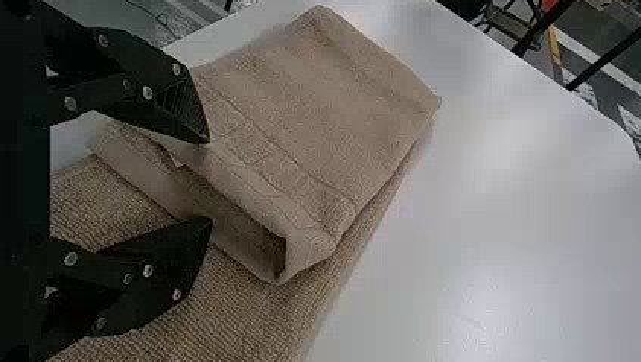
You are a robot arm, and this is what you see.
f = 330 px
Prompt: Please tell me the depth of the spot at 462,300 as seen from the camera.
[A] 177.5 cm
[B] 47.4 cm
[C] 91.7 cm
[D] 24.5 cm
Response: [D]

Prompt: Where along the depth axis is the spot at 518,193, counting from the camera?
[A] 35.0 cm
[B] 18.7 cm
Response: [A]

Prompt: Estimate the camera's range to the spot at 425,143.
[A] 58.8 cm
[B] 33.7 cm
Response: [B]

